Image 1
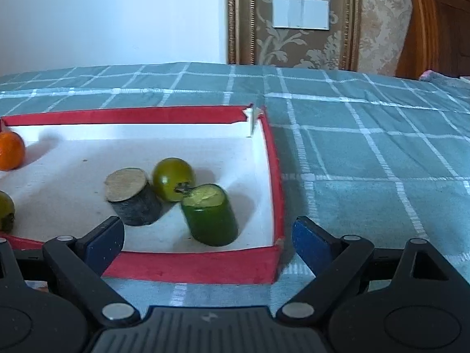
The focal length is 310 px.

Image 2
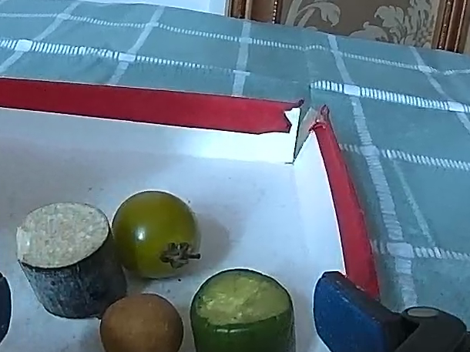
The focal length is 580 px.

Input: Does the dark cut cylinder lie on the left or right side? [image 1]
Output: left
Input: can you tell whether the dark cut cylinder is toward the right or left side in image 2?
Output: left
